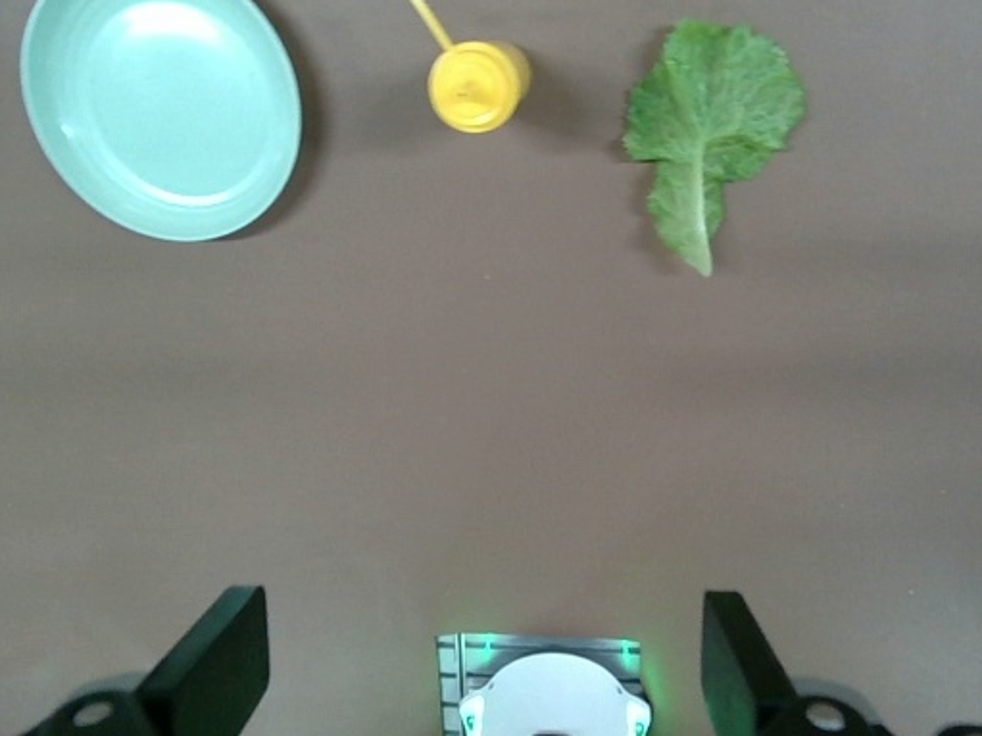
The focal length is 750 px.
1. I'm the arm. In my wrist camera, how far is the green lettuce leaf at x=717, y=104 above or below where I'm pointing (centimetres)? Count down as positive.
-18
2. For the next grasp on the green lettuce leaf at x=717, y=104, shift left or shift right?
right
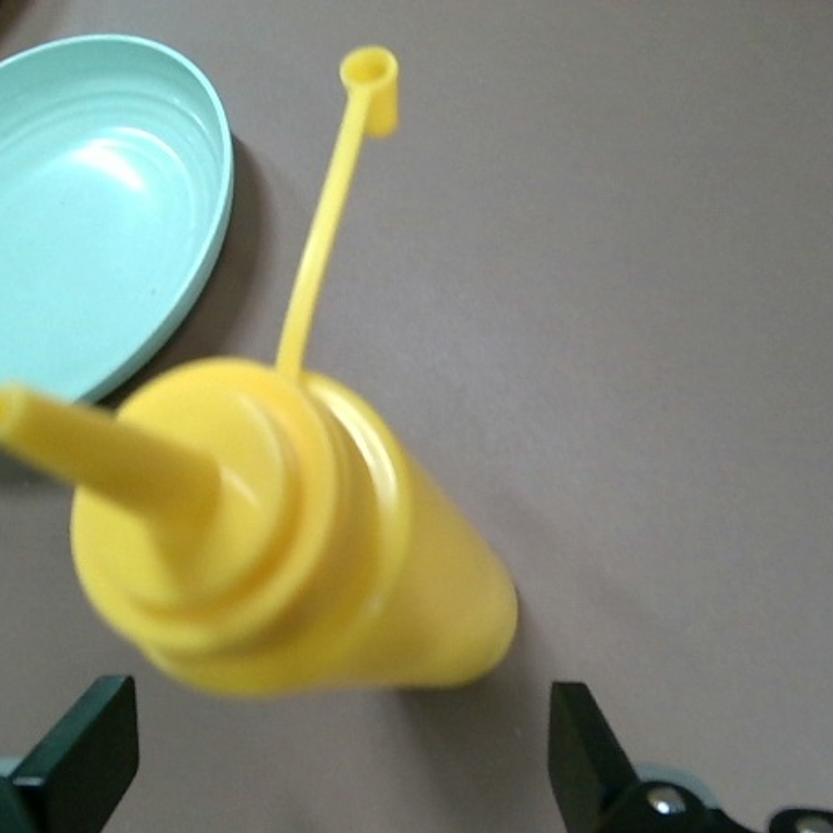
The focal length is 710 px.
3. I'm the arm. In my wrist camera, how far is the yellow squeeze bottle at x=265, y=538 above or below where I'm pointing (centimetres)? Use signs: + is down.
-6
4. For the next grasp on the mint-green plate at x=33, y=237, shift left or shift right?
left
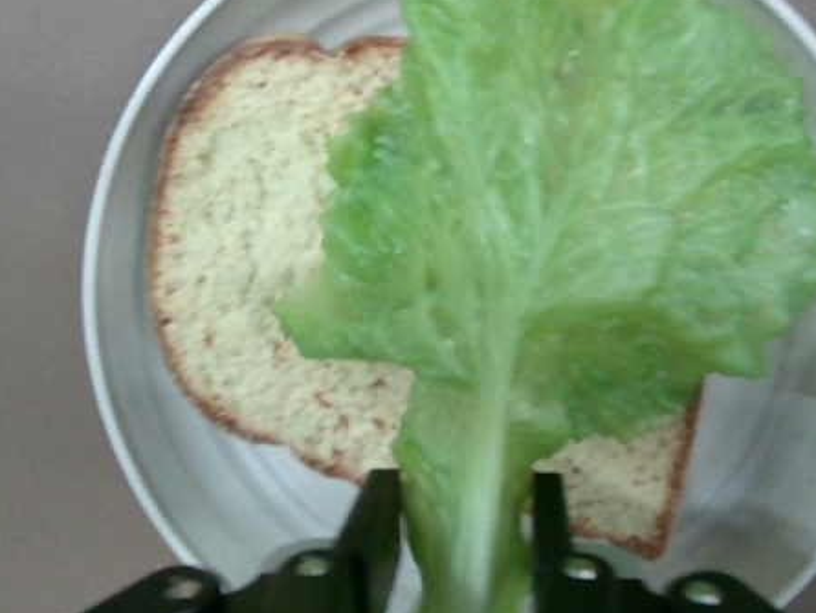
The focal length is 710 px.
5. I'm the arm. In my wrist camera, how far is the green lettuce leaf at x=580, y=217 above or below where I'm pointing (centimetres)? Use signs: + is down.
-7
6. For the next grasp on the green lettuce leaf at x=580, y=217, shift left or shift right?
right
